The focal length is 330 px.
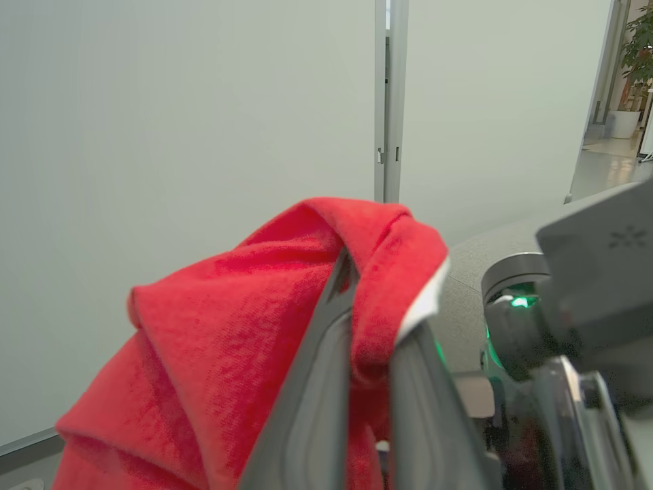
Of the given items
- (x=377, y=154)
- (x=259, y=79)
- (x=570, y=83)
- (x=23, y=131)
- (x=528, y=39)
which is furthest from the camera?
(x=570, y=83)

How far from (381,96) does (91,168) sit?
0.56 metres

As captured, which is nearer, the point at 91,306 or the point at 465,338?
the point at 465,338

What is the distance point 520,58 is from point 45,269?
119.9 centimetres

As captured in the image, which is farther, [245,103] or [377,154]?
[377,154]

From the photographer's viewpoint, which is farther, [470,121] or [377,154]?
[470,121]

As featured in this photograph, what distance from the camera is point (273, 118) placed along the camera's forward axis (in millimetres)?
618

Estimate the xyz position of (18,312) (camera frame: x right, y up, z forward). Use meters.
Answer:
(-0.473, -0.103, 0.536)

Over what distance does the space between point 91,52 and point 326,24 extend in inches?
14.94

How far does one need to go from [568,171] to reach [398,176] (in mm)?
898

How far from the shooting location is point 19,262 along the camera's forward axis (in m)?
0.51

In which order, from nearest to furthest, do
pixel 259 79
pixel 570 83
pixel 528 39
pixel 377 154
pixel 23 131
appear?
pixel 23 131 → pixel 259 79 → pixel 377 154 → pixel 528 39 → pixel 570 83

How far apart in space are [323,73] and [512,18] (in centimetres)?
60.9

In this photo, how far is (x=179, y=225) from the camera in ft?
2.00

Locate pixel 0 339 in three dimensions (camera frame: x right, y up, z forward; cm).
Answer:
(-50.4, -14.7, 53.7)

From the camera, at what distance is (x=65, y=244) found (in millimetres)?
535

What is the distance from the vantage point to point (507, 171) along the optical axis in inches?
40.77

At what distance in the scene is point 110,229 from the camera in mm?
558

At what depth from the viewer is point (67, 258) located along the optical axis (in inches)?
21.34

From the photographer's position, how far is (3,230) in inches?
19.30

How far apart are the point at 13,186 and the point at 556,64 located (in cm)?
137.6

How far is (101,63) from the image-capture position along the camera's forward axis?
470 millimetres

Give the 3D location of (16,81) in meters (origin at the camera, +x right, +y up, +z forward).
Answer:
(-0.401, 0.211, 0.435)
